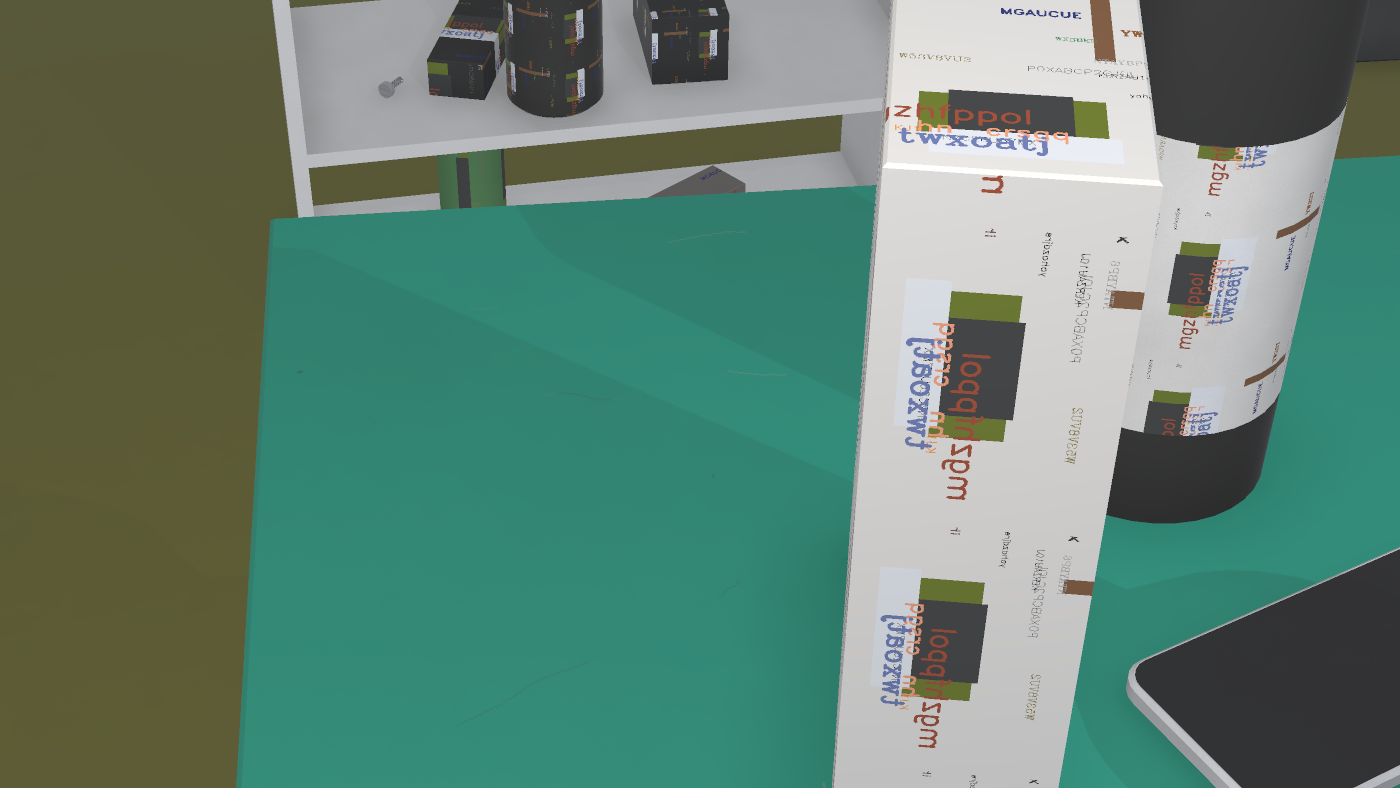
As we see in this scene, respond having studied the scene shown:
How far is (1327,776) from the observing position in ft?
2.128

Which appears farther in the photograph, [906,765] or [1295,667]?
[1295,667]

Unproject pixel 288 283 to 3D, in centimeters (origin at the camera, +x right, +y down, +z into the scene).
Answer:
(-16.7, -4.5, 86.1)

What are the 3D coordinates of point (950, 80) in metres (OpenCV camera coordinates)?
(0.051, -0.064, 0.435)

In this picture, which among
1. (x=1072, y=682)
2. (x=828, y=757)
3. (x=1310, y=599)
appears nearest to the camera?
(x=1072, y=682)

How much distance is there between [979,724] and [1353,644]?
24.3cm

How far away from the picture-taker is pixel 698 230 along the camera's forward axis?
35.26 inches

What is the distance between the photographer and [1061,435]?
445mm

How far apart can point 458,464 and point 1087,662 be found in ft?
0.774

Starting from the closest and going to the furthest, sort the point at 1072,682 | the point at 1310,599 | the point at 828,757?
1. the point at 1072,682
2. the point at 828,757
3. the point at 1310,599

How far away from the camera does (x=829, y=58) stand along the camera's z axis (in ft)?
6.459

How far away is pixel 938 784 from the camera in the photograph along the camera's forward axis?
20.25 inches

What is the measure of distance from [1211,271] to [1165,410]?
58 mm

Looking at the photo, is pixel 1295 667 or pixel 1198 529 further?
pixel 1198 529

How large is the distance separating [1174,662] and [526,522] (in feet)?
0.744

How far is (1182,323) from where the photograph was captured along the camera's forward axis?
0.699m

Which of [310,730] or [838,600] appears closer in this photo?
[310,730]

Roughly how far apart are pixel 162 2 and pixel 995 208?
2279 mm

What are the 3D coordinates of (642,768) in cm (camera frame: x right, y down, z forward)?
(-1.8, 11.6, 65.8)

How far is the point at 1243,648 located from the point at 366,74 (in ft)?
4.535

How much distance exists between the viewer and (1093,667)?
696mm

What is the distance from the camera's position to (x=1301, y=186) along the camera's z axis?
67.5cm

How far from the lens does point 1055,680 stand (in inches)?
19.25
